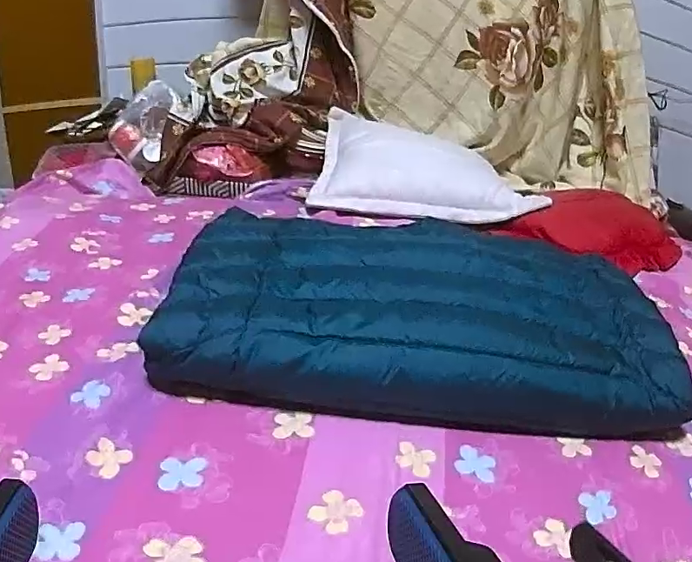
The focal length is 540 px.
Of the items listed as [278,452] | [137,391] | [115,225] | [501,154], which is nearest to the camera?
[278,452]

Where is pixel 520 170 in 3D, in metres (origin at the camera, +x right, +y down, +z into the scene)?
(0.443, -0.278, 1.273)

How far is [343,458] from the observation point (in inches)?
16.16

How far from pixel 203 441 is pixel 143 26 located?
48.51 inches

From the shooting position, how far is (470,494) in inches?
15.38

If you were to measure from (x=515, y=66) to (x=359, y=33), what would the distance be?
35.4 centimetres

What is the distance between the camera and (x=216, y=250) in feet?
1.78

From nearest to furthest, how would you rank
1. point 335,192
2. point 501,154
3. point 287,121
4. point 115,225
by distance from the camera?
point 115,225 < point 335,192 < point 287,121 < point 501,154

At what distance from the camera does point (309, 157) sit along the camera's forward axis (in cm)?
111.8

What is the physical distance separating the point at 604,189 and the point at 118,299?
1033 millimetres

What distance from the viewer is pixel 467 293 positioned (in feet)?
1.65

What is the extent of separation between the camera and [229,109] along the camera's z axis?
1.10 m

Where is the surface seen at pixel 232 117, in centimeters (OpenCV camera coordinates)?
(-22.9, -35.8, 110.2)

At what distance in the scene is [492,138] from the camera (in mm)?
1181

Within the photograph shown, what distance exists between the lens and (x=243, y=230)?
593 millimetres

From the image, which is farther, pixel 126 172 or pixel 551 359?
pixel 126 172

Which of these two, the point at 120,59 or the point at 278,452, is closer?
the point at 278,452

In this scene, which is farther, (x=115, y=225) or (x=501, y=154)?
(x=501, y=154)

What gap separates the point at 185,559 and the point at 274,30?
1.16 metres

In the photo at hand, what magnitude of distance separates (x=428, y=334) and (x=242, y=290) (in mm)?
173

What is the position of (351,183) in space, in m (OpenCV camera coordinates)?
(0.014, -0.170, 0.925)

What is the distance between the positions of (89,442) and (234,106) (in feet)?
2.89

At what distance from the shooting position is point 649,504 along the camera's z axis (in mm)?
393
